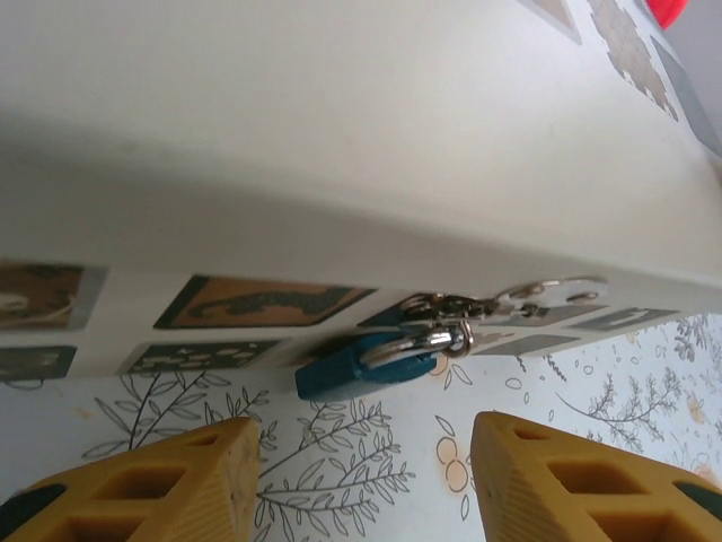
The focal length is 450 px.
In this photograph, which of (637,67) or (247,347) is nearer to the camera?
(247,347)

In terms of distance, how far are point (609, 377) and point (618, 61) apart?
6.37 inches

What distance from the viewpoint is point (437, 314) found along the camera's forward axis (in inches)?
3.24

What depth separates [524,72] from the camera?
0.072 meters

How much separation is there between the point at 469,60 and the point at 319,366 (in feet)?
0.232

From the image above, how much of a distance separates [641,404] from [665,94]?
165mm

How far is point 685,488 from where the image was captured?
2.43 inches

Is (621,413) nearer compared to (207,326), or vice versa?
(207,326)

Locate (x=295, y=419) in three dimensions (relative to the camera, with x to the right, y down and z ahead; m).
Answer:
(-0.016, 0.038, 0.114)

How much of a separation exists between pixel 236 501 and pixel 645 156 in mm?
107

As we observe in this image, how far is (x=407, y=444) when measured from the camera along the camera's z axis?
0.432 feet

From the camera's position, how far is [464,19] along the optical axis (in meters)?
0.067

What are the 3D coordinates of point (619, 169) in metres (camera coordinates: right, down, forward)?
(0.050, -0.019, 0.083)

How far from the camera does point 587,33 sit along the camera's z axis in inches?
3.81

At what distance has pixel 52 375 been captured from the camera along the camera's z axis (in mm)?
85

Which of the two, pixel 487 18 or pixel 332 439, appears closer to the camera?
pixel 487 18

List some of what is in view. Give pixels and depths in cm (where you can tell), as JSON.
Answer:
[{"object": "cream box", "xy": [340, 137]}, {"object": "padlock", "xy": [361, 364], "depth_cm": 9.4}, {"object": "floral table", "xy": [632, 384], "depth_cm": 22.6}, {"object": "metal hasp", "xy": [508, 303]}]

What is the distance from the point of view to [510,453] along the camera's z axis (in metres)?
0.073
